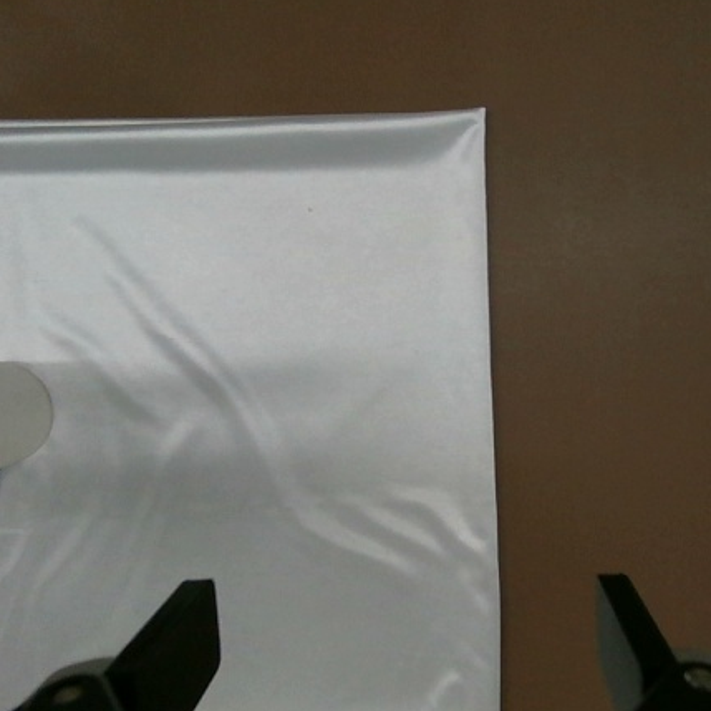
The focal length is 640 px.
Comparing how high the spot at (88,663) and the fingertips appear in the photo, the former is lower.
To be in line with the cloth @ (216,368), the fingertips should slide 7.4 inches to the left.
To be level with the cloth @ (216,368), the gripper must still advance 15.4 inches.
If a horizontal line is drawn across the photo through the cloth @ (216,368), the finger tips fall below it.
